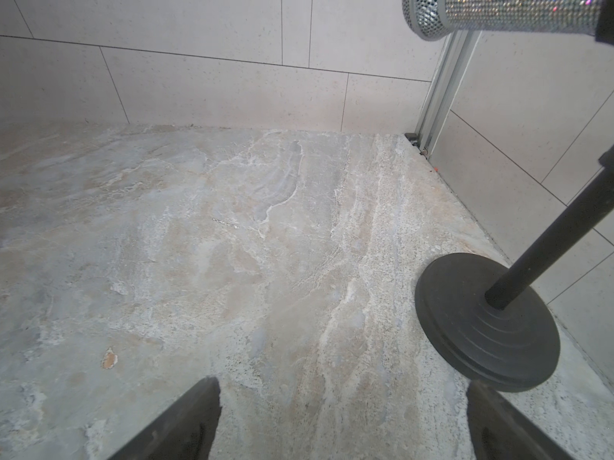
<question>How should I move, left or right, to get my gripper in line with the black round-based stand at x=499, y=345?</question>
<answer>right</answer>
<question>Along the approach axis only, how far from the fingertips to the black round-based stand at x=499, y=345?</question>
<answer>approx. 75 mm</answer>
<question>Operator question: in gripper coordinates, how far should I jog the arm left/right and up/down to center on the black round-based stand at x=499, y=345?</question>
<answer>114 mm to the right, then 57 mm down</answer>
